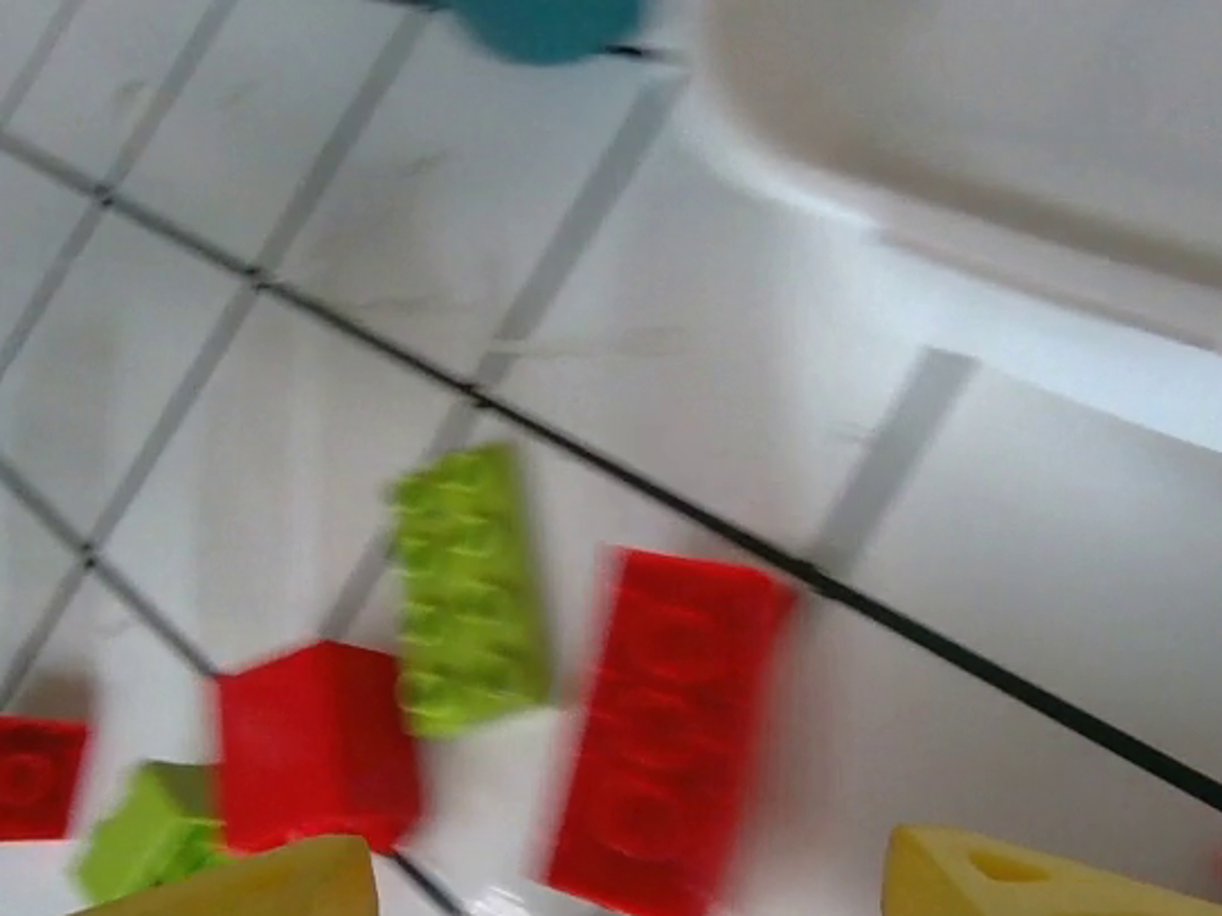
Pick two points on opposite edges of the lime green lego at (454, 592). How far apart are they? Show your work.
Physical span ≈ 3.1 cm
Endpoints: (406, 600), (535, 580)
Span in the image = √((535 − 406)² + (600 − 580)²) = 131 px
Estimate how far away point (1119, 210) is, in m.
0.17
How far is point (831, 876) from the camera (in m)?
0.16
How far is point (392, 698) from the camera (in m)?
0.20
